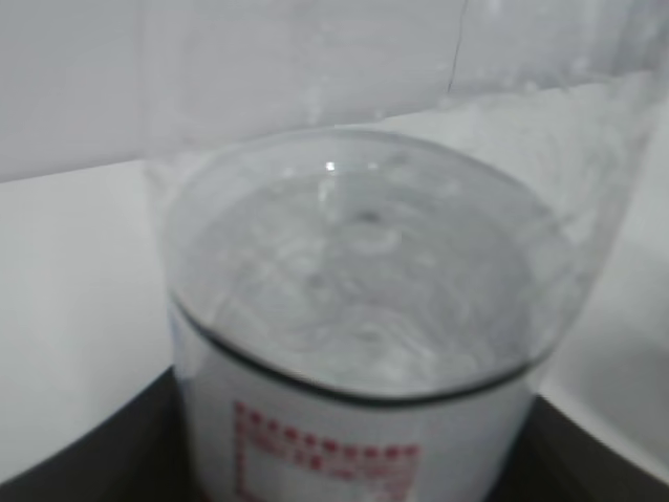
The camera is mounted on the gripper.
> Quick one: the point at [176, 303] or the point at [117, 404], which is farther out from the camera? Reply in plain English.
The point at [176, 303] is deeper.
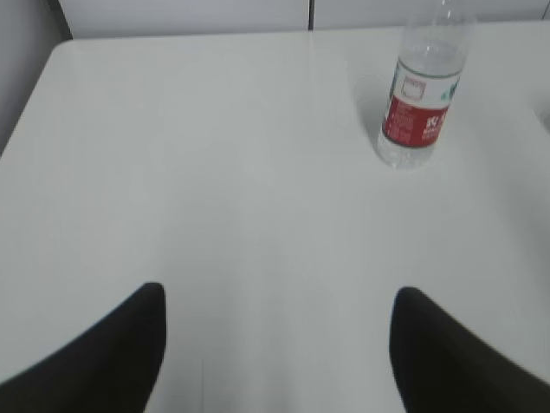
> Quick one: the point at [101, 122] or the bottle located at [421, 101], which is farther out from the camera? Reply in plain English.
The point at [101, 122] is deeper.
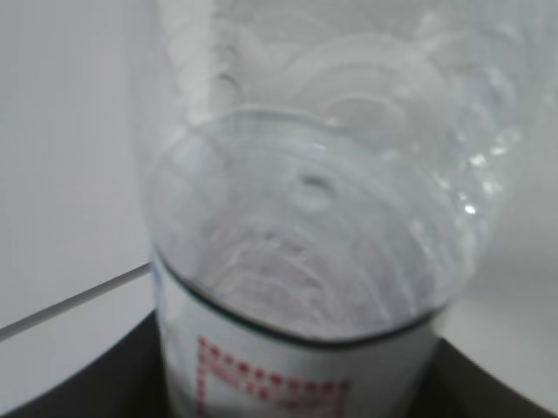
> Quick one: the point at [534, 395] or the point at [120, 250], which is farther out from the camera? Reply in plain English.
The point at [120, 250] is deeper.
